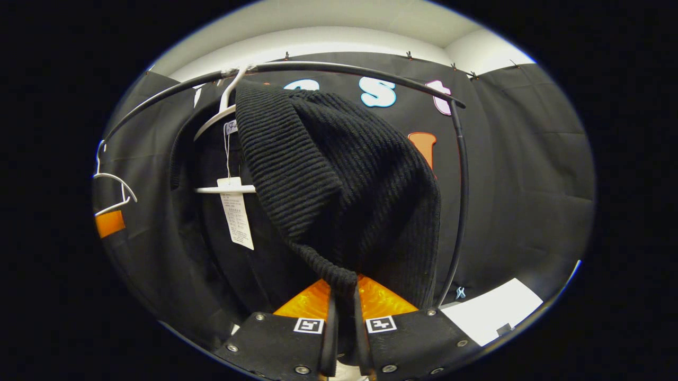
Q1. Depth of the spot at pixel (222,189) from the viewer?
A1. Approx. 16.5 cm.

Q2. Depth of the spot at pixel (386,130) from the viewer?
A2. Approx. 9.6 cm.

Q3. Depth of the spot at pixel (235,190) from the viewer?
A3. Approx. 15.8 cm.

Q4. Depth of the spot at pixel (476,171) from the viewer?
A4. Approx. 80.8 cm.

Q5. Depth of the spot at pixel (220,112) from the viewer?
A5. Approx. 13.7 cm.

